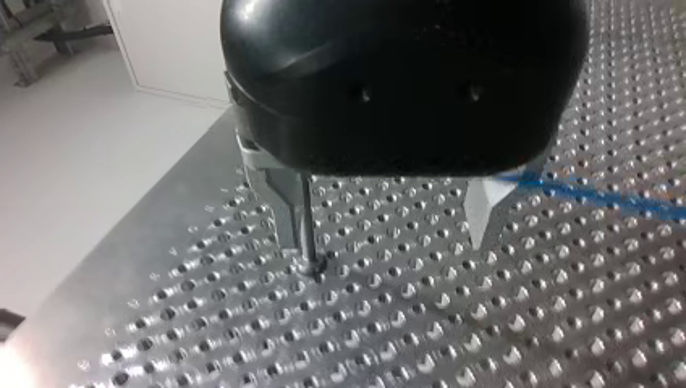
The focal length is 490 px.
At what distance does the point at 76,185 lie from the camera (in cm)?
140.8

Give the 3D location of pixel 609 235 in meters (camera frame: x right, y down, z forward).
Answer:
(0.165, 0.019, 0.311)

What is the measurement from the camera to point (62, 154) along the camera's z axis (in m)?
1.50

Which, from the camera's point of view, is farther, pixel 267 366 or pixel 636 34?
pixel 636 34

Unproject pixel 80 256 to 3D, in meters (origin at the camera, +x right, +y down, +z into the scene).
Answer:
(-0.665, 0.127, 1.230)

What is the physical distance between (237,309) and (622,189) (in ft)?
0.88

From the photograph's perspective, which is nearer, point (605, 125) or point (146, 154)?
point (605, 125)

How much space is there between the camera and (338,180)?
35.2 centimetres

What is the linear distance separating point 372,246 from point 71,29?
202.2 centimetres

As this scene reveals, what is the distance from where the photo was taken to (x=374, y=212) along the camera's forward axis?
0.33 metres

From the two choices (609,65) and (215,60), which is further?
(215,60)

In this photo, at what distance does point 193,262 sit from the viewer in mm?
301

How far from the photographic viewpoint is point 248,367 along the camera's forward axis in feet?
0.82

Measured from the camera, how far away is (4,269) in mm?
1205

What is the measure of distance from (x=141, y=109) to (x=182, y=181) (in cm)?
146.0

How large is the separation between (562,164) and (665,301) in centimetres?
12.2

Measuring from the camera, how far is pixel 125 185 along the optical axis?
1405 mm
